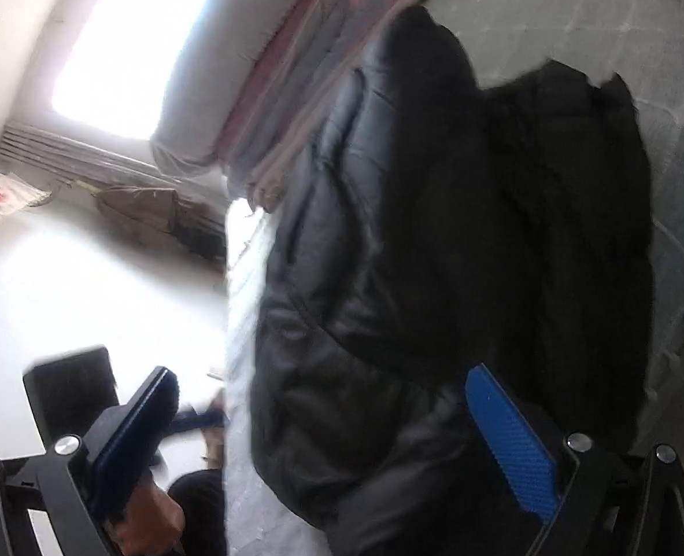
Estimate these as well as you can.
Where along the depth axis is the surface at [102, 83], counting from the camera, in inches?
75
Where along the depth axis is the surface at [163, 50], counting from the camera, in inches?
77
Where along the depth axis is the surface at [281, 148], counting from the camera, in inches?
35
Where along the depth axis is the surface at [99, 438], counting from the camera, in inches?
3
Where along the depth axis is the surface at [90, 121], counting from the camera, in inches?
79
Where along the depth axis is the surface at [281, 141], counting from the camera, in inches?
34
